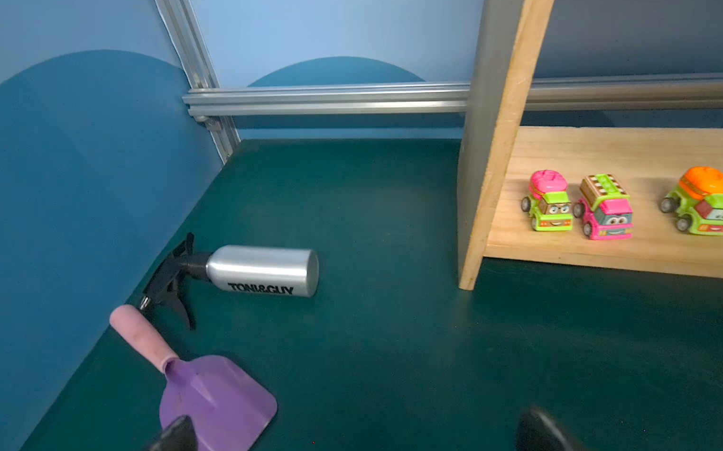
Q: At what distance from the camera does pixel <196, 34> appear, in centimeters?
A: Pixel <196, 34> sits about 48.4 cm away.
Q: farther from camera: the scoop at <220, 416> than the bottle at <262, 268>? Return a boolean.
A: false
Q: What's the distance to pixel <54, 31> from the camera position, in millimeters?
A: Around 329 mm.
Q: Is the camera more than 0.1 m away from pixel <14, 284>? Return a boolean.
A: true
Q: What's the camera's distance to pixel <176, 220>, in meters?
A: Close to 0.482 m.
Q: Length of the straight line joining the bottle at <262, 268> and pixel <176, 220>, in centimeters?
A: Close to 26.0 cm.
